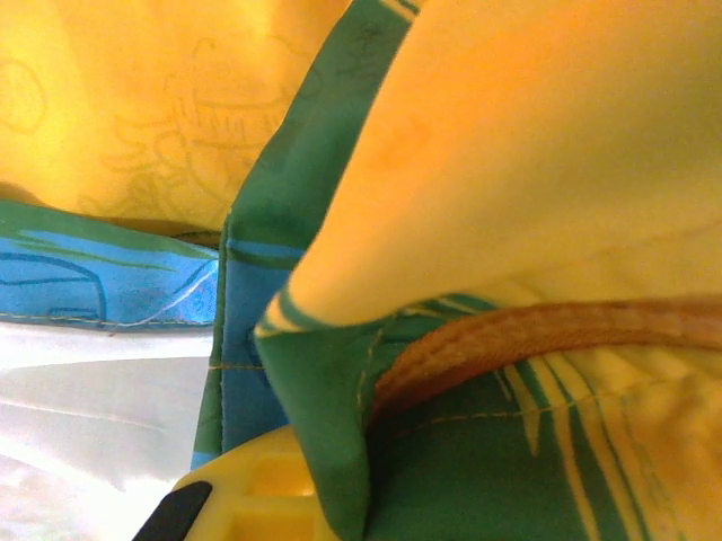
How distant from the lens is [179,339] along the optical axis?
0.417 feet

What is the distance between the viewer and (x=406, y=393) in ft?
0.253

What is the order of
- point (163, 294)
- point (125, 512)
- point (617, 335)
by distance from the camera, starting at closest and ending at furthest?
point (617, 335), point (163, 294), point (125, 512)

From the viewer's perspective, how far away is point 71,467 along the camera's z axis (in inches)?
5.52

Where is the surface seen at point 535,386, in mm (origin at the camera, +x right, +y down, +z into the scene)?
(31, 19, 75)

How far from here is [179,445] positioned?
0.446ft

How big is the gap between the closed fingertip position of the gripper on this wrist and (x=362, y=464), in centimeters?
3.0

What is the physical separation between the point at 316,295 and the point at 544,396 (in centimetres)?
4.2

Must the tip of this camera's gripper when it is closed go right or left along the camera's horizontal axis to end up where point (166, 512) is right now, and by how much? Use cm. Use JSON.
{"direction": "left", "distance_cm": 2.5}

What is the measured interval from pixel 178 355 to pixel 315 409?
0.261ft

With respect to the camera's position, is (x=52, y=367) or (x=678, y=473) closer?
(x=678, y=473)

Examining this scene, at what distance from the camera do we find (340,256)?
6.9cm

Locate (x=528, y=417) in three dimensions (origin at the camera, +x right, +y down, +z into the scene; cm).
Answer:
(2.8, 2.3, 7.0)

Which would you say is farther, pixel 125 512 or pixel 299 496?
pixel 125 512

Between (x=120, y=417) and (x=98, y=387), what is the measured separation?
0.038ft

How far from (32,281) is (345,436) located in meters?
0.110

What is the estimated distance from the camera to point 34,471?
141 millimetres

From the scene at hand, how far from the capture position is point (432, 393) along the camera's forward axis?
78 mm

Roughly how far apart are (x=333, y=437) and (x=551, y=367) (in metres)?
0.041

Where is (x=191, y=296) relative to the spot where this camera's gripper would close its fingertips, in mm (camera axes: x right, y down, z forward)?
(-46, -28, 30)

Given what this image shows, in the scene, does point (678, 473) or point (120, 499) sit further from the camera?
point (120, 499)

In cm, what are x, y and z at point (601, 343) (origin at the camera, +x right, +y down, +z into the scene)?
(4.6, 1.3, 8.1)

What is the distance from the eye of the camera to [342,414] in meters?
0.064

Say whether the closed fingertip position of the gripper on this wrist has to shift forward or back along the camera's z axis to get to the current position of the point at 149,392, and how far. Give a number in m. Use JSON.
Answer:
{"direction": "forward", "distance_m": 0.039}

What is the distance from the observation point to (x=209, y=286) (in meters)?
0.122

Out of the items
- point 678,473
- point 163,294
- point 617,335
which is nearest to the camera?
point 678,473

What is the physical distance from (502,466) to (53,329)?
0.128 metres
